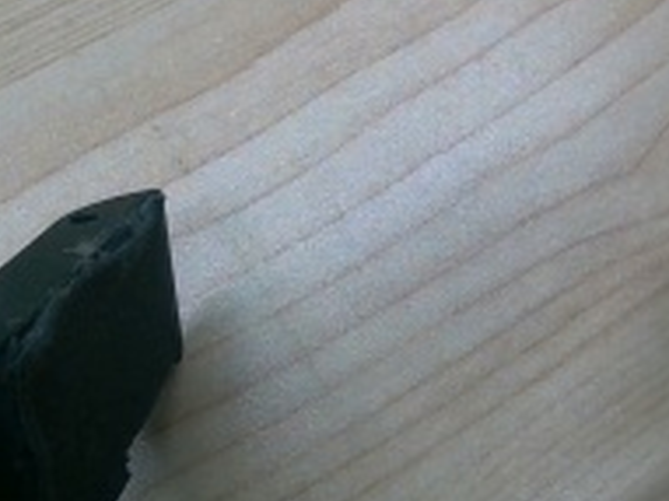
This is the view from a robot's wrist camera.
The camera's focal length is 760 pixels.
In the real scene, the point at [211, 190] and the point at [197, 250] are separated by 0.010 metres, point to point.
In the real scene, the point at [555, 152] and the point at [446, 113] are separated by 0.018 metres, point to point.
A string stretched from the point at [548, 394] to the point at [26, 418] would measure 0.062 metres.
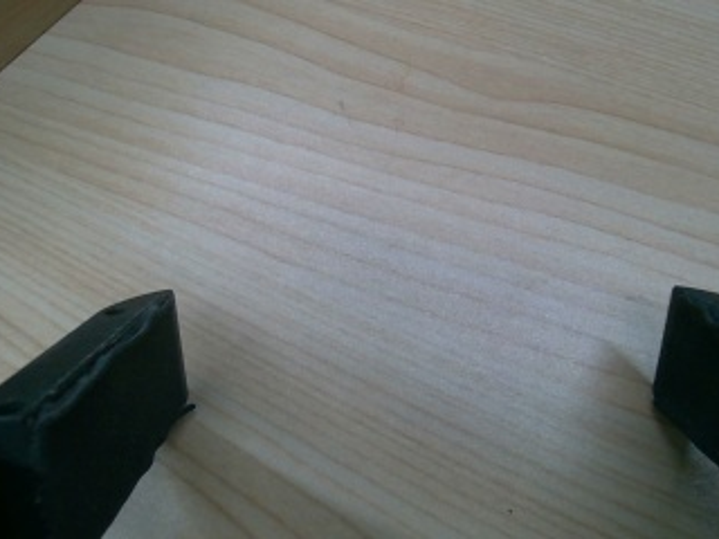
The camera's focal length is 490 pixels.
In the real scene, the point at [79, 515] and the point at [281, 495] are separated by 0.037 metres, point to point.
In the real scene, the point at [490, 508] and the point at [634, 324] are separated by 0.049 metres, point to point.
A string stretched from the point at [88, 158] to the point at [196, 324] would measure 0.057 metres.
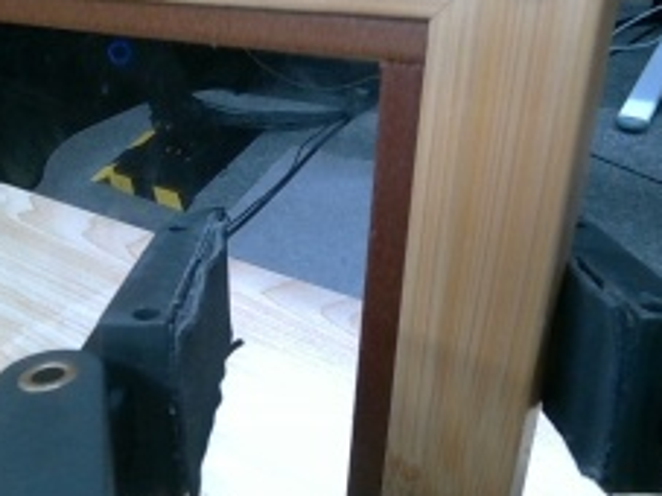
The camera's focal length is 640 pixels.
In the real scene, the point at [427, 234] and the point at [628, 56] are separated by 1.836 metres, point to point.
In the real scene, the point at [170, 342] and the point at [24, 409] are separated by 0.016 metres, point to point.
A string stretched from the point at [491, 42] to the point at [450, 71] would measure 0.005 metres.
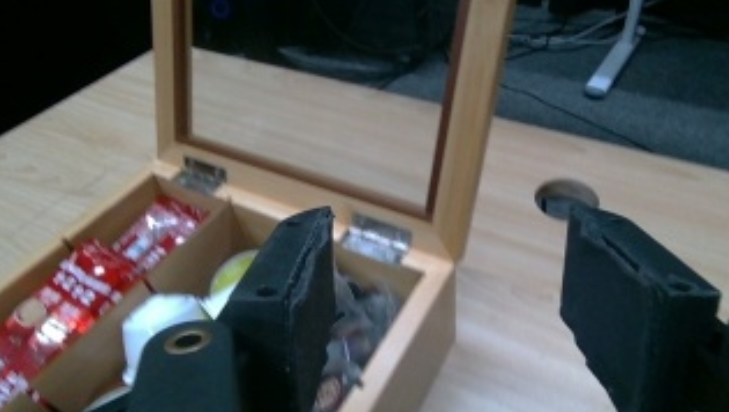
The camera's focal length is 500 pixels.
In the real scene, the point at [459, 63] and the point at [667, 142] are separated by 1.426 metres, point to point.
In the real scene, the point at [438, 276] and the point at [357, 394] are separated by 0.074 metres, point to point.
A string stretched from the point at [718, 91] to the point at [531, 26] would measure 0.745 metres.
